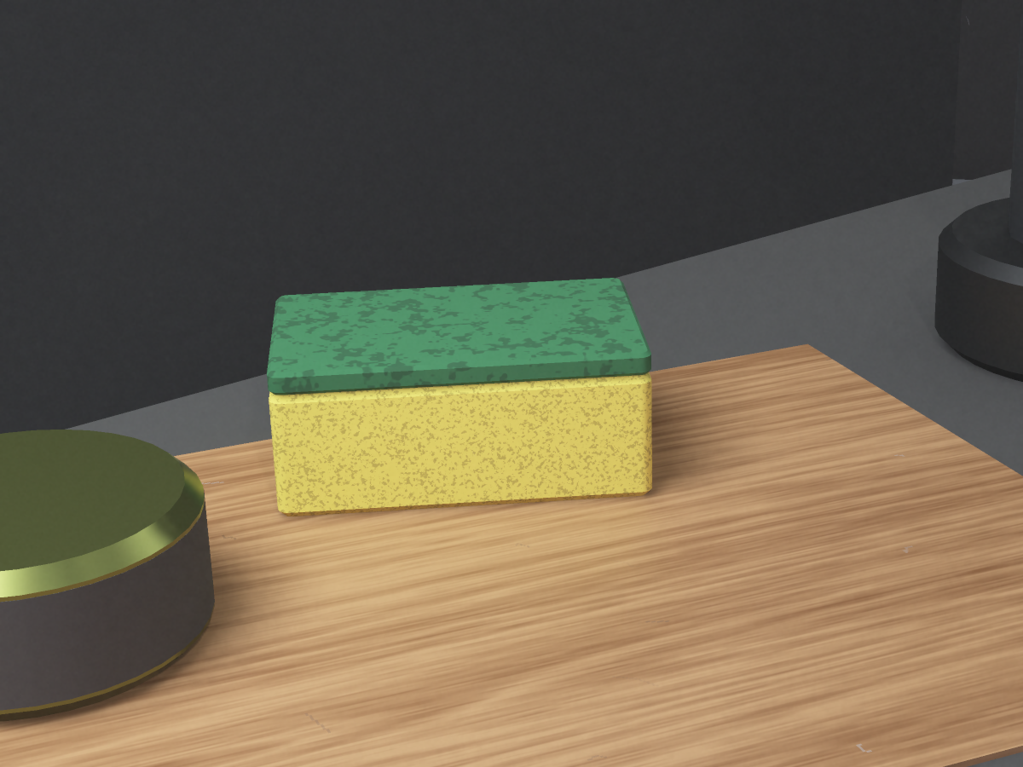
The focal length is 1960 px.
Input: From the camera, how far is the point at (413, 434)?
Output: 49.7 centimeters.
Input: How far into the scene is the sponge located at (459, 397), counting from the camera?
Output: 49.5 centimeters.
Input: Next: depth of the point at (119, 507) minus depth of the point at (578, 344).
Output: -7.2 centimeters.
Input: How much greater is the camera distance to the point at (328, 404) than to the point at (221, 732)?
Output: 8.5 centimeters.
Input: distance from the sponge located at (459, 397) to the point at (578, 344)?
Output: 3.4 centimeters.
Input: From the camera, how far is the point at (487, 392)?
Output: 49.5 centimeters.
